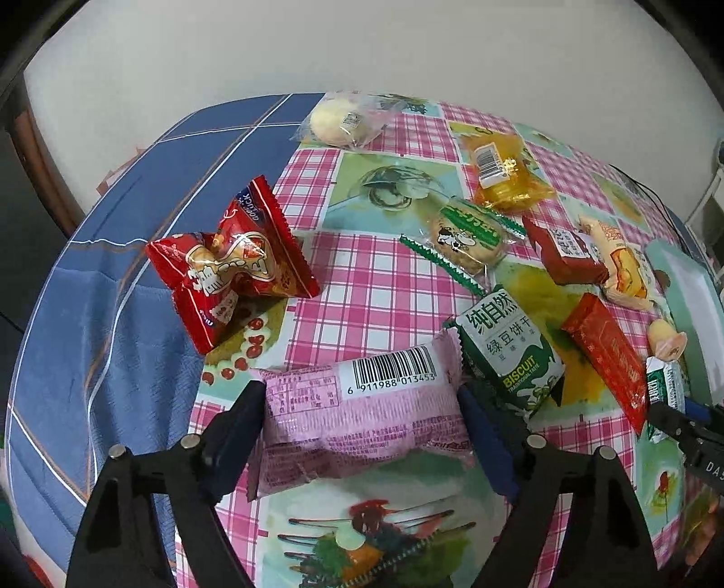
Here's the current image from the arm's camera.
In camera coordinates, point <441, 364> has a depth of 10.1 centimeters.
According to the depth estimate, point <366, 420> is 8.9 centimeters from the camera.
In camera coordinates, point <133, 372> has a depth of 12.7 centimeters.
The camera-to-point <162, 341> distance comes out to 13.9 centimeters.
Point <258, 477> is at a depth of 8.7 centimeters.
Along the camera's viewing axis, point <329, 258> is 17.4 centimeters out.
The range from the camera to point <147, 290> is 15.7 centimeters.
